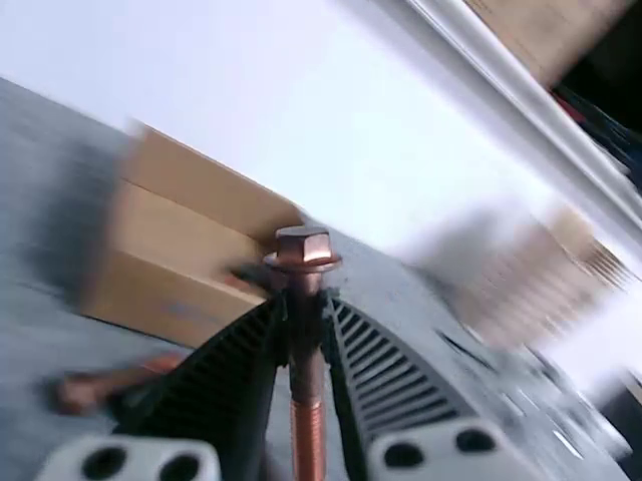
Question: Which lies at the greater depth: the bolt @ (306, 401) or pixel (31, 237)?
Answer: My answer is pixel (31, 237).

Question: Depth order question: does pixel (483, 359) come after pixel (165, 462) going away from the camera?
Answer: yes

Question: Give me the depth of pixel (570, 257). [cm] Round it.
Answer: Looks like 53 cm.

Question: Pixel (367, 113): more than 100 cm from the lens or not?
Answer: no

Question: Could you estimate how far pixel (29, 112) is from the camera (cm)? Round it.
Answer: I'd estimate 35 cm.

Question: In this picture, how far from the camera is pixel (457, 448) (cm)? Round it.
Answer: Maybe 8 cm.

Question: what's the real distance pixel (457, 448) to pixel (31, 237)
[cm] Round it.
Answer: roughly 27 cm

